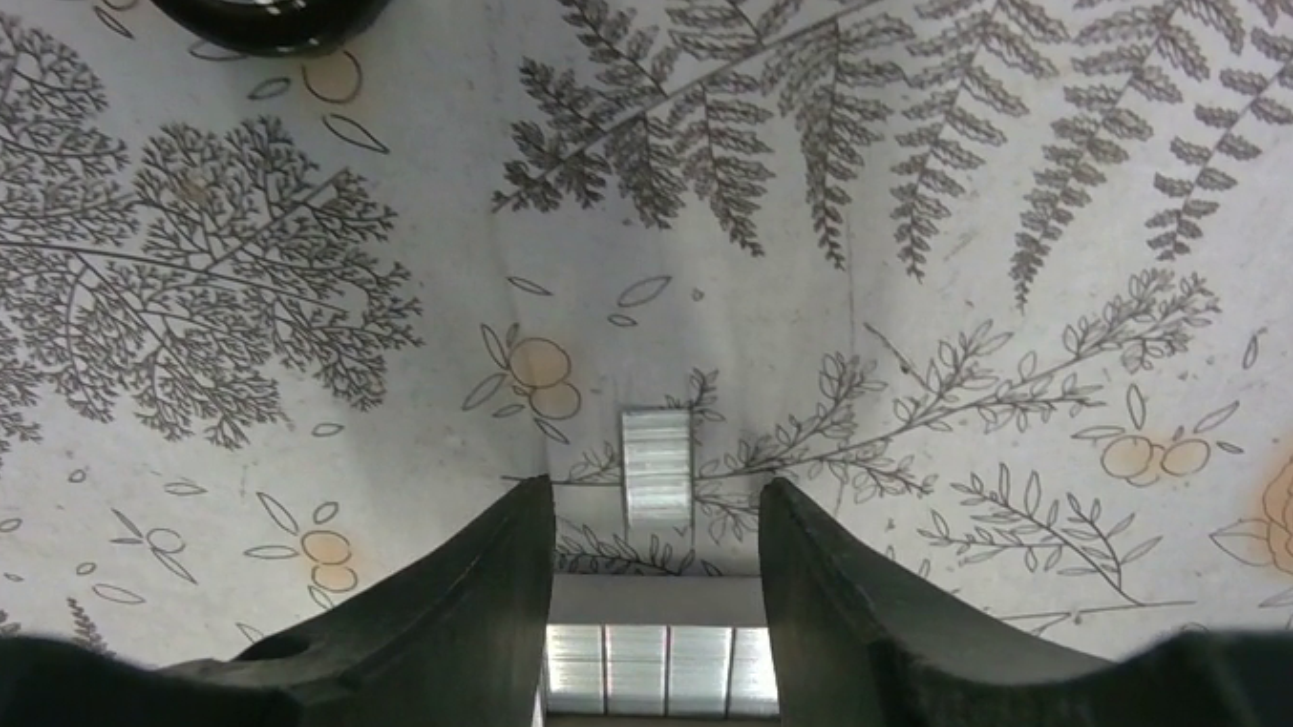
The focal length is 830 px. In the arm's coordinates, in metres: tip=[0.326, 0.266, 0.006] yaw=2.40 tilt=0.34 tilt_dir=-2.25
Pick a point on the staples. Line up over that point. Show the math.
Staples: pixel (661, 670)
Spot straight below the gripper: (655, 487)
Gap right in the picture: about 0.001 m
Gap up in the picture: about -0.043 m
Picture right, in the arm's axes = (cos(yaw), sin(yaw)) = (cos(2.40), sin(2.40)) = (-0.737, 0.675)
Picture up, in the arm's axes = (-sin(yaw), cos(yaw)) = (-0.675, -0.737)
Move = gap right * picture right + gap up * picture up = 0.001 * (-0.737, 0.675) + (-0.043) * (-0.675, -0.737) = (0.028, 0.032) m
Goal = tip + move = (0.326, 0.266) + (0.028, 0.032) = (0.354, 0.298) m
Length of the move = sqrt(0.028^2 + 0.032^2) = 0.043 m
Lined up already (within 0.02 m)? 0.043 >= 0.02, so no
